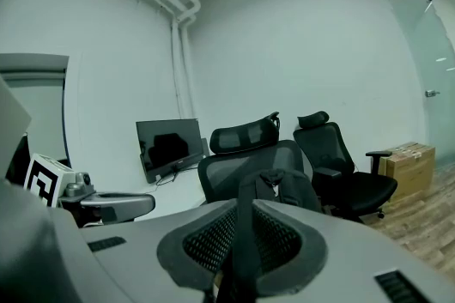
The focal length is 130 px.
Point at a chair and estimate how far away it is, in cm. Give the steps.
Location: (242, 139)
Edge pixels: (199, 172), (293, 141)
Apparent span = √((293 − 199)² + (172 − 141)²) = 99 px
Physical span ≈ 53.4 cm
Distance from the camera = focal length × physical span ÷ apparent span = 130 × 53.4 ÷ 99 = 70.1 cm
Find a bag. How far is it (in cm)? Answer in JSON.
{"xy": [285, 187], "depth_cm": 48.4}
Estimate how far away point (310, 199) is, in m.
0.41
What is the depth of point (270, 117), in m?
0.98
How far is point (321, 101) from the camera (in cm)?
132.9
